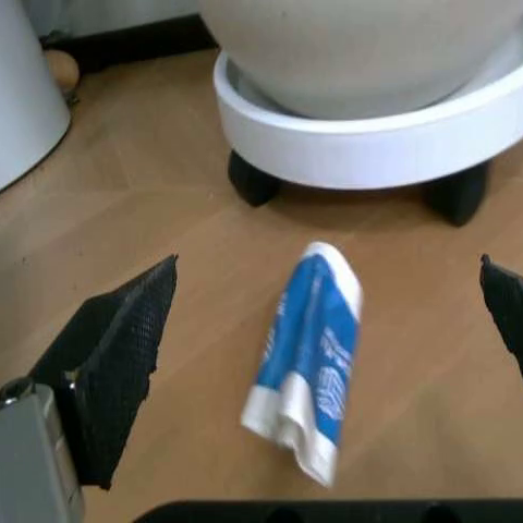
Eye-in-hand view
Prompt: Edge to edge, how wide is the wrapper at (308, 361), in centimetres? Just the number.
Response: 6.9

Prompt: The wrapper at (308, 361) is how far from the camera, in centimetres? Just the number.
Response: 24.2

